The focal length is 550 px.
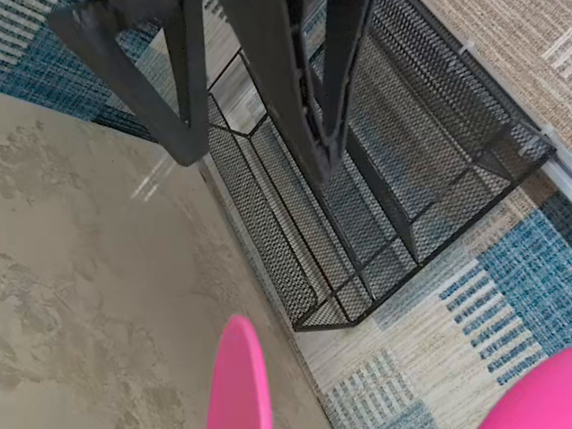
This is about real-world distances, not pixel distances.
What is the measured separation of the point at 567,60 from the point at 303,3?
0.553 meters

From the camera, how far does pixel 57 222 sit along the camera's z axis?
0.549 m

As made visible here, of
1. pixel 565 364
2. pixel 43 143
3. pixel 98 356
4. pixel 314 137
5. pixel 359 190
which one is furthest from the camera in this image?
pixel 359 190

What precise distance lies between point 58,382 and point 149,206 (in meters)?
0.286

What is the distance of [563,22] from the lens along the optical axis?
0.607 meters

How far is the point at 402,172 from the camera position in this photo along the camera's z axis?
69.7 centimetres

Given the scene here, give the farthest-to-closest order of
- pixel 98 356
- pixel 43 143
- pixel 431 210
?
pixel 431 210 > pixel 43 143 > pixel 98 356

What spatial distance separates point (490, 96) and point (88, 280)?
1.510ft

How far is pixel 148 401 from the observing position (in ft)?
1.621

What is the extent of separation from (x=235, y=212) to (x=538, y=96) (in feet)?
1.384

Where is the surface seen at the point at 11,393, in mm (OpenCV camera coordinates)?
(-205, 124, 404)

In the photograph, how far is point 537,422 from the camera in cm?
13.1

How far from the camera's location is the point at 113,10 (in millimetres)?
204

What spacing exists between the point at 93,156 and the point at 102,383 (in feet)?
0.959

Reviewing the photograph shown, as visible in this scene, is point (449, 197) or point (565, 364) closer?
point (565, 364)

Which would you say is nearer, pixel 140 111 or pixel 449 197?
pixel 140 111

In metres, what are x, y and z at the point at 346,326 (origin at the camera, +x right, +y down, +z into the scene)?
(0.071, 0.124, 0.664)

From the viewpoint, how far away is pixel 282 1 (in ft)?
0.465

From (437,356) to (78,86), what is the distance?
0.571 meters

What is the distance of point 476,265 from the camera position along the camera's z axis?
0.640 metres

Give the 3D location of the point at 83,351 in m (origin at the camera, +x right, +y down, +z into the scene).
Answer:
(-0.177, 0.111, 0.474)

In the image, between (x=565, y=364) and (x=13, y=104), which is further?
(x=13, y=104)

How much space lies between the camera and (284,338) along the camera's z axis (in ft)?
2.378
